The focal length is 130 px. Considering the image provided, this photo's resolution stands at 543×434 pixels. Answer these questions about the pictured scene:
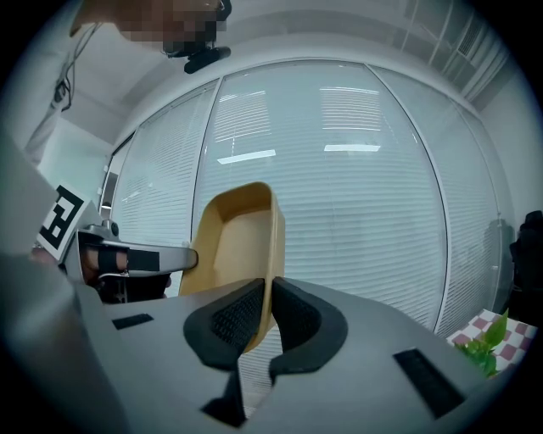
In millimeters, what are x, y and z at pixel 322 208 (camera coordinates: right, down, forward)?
(172, -24, 413)

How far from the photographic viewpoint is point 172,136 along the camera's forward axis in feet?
2.13

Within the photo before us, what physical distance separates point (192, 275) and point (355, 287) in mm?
467

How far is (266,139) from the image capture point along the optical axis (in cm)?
49.3

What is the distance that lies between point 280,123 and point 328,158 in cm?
26.7

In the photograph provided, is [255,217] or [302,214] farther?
[302,214]

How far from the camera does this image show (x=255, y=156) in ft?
1.61

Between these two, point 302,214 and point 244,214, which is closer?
point 244,214

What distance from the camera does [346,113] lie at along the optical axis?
1.436 ft

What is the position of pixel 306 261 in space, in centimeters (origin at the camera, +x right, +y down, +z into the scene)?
(11.5, 15.2, 40.0)

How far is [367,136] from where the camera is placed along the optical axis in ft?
1.33

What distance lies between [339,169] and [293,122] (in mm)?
287

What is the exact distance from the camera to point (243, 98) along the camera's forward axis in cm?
57.1

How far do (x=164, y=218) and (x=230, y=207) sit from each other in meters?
0.62

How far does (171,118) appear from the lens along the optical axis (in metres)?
0.71

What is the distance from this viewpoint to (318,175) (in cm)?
43.0

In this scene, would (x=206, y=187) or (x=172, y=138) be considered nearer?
(x=206, y=187)
